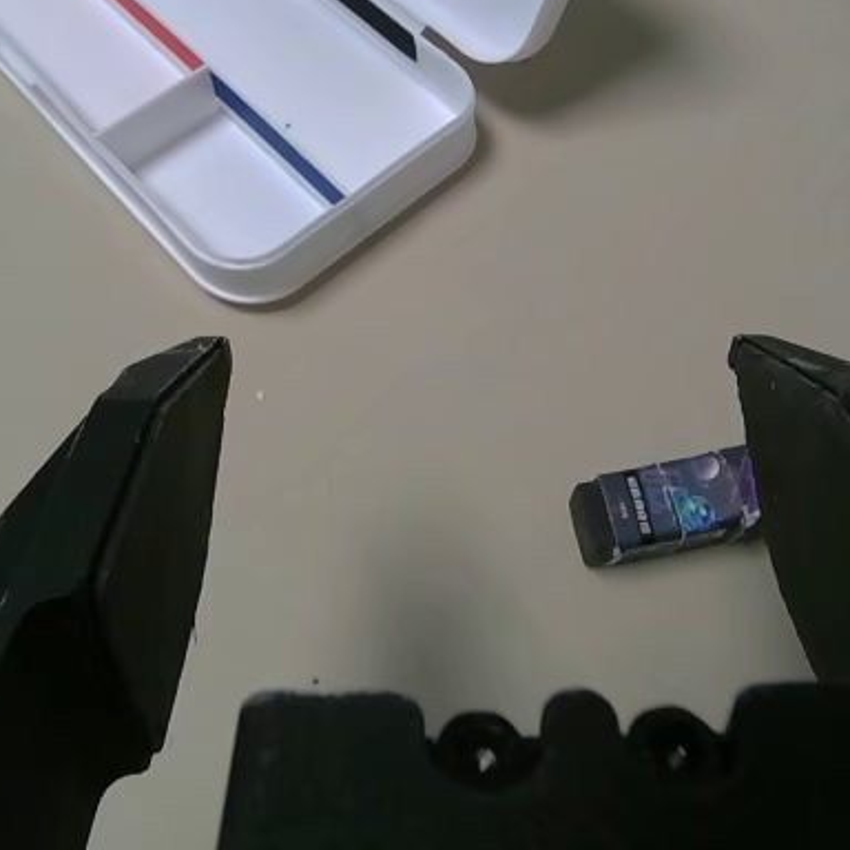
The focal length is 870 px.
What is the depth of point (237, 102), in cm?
23.2
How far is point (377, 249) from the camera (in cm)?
21.5
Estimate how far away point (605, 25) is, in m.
0.243
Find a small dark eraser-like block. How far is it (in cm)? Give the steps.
Location: (662, 508)
Edges: (656, 465), (674, 552)
Apparent span = sqrt((674 - 656)^2 + (552 - 465)^2) = 89 px
Actual span ≈ 1.7 cm
Depth = focal length * actual span / apparent span = 870 * 1.7 / 89 = 16.6 cm
